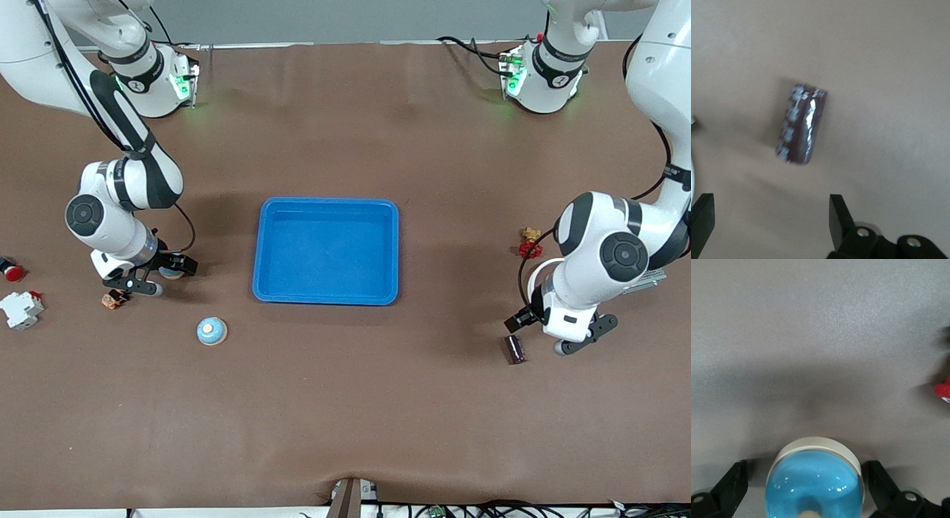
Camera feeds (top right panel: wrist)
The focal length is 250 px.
Left of the end effector or right of it, where's the dark electrolytic capacitor @ 801,124? Reply in plain English. Going by the photo, right.
On the wrist camera, does the arm need to shift up or down to be pointed dead at the dark electrolytic capacitor @ 801,124? Reply in plain English. Looks like up.
how far do the fingers have to go forward to get to the dark electrolytic capacitor @ 801,124
Reply in plain English. About 1.4 inches, forward only.
